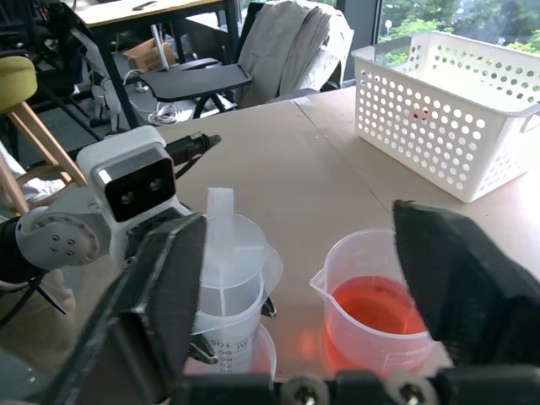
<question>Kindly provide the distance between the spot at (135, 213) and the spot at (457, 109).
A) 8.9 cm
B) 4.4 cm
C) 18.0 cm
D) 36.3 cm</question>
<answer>D) 36.3 cm</answer>
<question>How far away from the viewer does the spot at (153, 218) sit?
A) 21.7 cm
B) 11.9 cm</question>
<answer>A) 21.7 cm</answer>
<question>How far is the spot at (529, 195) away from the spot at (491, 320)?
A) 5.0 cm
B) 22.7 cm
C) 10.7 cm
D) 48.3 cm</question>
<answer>D) 48.3 cm</answer>
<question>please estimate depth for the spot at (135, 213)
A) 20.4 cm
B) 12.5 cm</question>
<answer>A) 20.4 cm</answer>
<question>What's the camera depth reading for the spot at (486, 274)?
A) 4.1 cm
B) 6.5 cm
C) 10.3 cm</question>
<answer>B) 6.5 cm</answer>
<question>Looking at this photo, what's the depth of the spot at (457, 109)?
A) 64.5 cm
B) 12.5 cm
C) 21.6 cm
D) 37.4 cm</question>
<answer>D) 37.4 cm</answer>
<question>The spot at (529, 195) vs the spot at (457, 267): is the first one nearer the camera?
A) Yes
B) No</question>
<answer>B) No</answer>
